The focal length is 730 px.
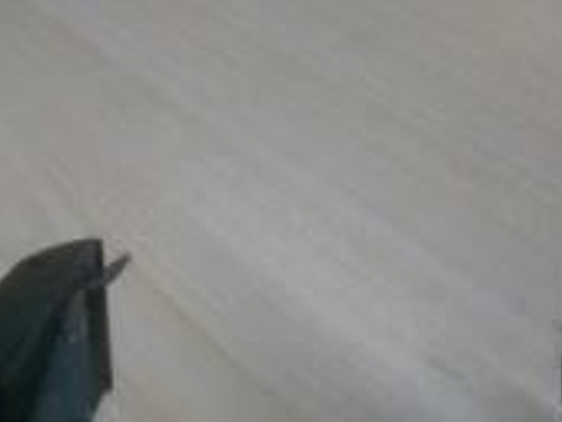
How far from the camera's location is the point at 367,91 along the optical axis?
165 mm

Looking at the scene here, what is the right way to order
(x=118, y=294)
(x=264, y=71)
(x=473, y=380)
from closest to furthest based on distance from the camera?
1. (x=473, y=380)
2. (x=118, y=294)
3. (x=264, y=71)

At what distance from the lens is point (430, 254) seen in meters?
0.142

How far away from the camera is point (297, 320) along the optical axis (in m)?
0.139

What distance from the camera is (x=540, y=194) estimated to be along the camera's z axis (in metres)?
0.145

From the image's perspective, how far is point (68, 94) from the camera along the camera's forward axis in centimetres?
18.0

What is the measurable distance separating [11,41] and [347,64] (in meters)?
0.091

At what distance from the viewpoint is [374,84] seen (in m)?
0.166

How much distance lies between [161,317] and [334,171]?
0.156ft

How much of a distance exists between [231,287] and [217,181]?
2.6 centimetres

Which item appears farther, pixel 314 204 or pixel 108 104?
pixel 108 104

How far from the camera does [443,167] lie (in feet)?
0.497

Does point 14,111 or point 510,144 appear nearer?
point 510,144

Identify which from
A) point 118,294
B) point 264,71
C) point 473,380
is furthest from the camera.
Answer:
point 264,71

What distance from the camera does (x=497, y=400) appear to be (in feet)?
0.410

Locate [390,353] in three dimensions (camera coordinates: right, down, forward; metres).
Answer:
(0.020, 0.026, 0.132)

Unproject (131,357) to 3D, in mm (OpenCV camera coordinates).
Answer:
(-29, 29, 140)

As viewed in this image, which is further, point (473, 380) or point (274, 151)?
point (274, 151)

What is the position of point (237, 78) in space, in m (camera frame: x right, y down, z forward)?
(-0.010, -0.032, 0.174)

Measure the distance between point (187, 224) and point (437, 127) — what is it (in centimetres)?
5.7

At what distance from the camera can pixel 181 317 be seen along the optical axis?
0.469 ft

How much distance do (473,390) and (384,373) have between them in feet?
0.052

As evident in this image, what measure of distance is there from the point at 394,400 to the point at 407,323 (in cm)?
1.5
